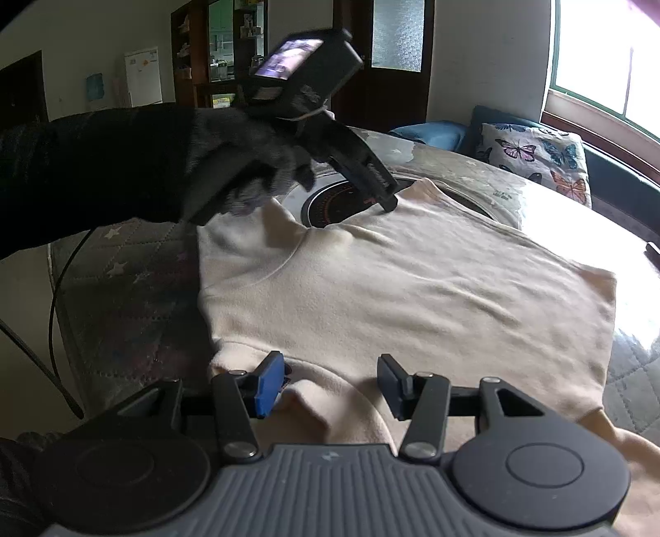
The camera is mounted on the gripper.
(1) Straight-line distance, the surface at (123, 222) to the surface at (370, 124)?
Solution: 2363 millimeters
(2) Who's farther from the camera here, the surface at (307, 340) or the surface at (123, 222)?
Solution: the surface at (123, 222)
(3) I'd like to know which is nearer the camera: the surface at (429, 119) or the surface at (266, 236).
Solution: the surface at (266, 236)
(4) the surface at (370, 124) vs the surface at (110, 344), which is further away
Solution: the surface at (370, 124)
